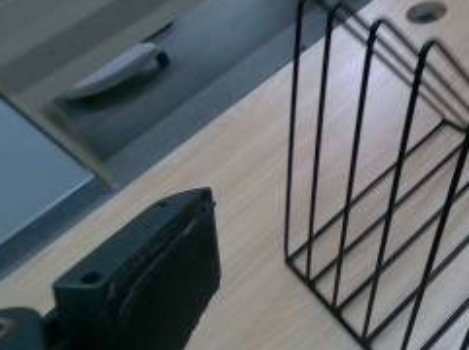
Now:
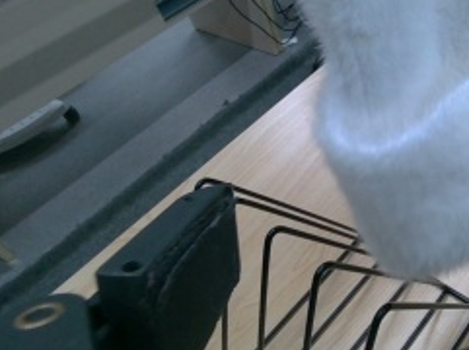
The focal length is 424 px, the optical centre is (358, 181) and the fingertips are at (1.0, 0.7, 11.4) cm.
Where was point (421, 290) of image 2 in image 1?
out of view
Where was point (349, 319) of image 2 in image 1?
[430, 193]
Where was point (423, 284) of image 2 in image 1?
out of view
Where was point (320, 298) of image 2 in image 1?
[404, 170]
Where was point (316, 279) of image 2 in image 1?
[401, 154]
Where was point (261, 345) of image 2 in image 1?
[348, 205]
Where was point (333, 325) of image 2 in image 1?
[415, 196]
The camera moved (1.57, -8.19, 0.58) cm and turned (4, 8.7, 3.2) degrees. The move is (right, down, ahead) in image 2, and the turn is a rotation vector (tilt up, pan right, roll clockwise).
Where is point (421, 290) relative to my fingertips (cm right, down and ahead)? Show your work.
In image 1: out of view, so can't triangulate
Depth ≈ 35.2 cm
Right of the camera = (x − centre x) × depth / focal length = (421 − 358) × 35.2 / 424 = 5.2 cm
Down from the camera = (y − centre y) × depth / focal length = (290 − 181) × 35.2 / 424 = 9.0 cm
From the fingertips = (right, down, depth) − fingertips = (5.2, 9.0, 35.2) − (1.0, 0.7, 11.4) = (4.2, 8.3, 23.8) cm
Between the fingers? no
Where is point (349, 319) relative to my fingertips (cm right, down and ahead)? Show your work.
In image 1: (430, 193)
Lens distortion: small
Corrected for the turn = (430, 193) rotated by (-4, -8.7, -3.2) degrees = (366, 220)
Shift in y = 220 − 319 = -99 px
Pixels from centre = 220 − 181 = 39 px
Depth = (focal length × move down − pixels from centre × move ahead) / shift = (424 × (-8.19) − 39 × 0.58) / (-99) = (-3472.56 − 22.62) / (-99) = -3495.18 / (-99) = 35.3 cm
Right of the camera = (x − centre x) × depth / focal length = (349 − 358) × 35.3 / 424 = -0.7 cm
Down from the camera = (y − centre y) × depth / focal length = (319 − 181) × 35.3 / 424 = 11.5 cm
From the fingertips = (right, down, depth) − fingertips = (-0.7, 11.5, 35.3) − (1.0, 0.7, 11.4) = (-1.7, 10.8, 23.9) cm
Between the fingers? no
